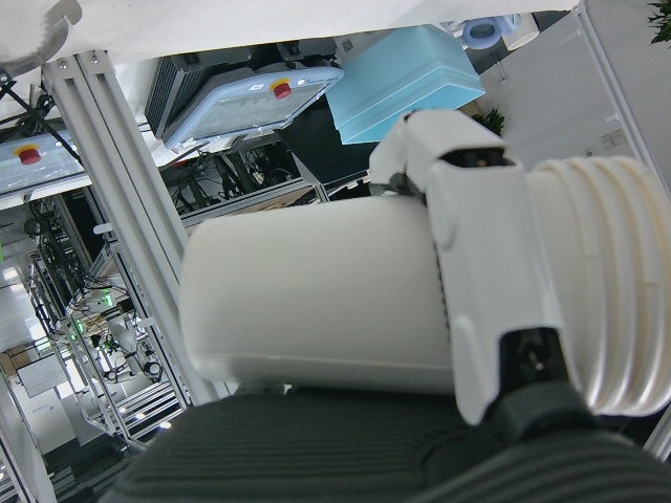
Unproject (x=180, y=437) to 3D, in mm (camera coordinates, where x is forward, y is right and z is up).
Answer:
(86, -28, -33)

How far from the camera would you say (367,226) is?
11.1 centimetres

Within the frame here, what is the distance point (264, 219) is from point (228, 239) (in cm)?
1.1

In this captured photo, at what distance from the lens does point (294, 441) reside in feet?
0.274

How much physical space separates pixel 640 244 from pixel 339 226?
6.1cm

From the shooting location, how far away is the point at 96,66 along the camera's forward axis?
504 millimetres

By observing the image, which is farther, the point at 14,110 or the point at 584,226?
the point at 14,110

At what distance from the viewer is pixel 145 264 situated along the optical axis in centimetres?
48.6

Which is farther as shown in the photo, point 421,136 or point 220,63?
point 220,63

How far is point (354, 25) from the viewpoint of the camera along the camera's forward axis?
726 mm

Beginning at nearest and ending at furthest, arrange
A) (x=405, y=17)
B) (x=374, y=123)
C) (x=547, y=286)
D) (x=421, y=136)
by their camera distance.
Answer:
1. (x=547, y=286)
2. (x=421, y=136)
3. (x=405, y=17)
4. (x=374, y=123)

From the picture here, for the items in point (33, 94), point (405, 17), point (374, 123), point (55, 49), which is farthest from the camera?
point (374, 123)

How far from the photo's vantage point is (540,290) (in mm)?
79

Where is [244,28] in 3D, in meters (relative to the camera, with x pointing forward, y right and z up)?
(0.593, -0.113, 0.277)

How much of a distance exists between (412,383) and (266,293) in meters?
0.038

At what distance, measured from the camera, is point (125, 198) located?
490mm

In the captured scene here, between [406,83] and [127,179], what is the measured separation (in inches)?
21.19

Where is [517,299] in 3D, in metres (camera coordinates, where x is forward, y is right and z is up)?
(0.078, 0.029, -0.007)

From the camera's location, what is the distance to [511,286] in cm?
7.9

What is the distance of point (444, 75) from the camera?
83.2 cm

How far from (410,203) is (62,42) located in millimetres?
479

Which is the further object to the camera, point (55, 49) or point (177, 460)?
point (55, 49)

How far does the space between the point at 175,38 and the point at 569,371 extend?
0.579 meters
